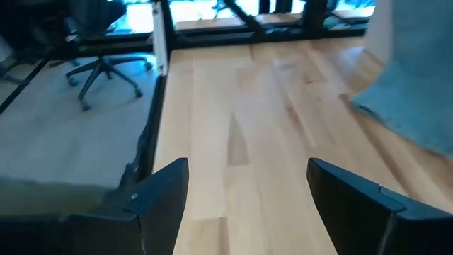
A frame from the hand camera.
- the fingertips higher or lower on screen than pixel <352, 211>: higher
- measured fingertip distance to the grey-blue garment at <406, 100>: 0.382 m
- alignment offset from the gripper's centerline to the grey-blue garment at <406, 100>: right by 0.274 m; down by 0.031 m
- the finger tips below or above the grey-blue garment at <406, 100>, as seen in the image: below
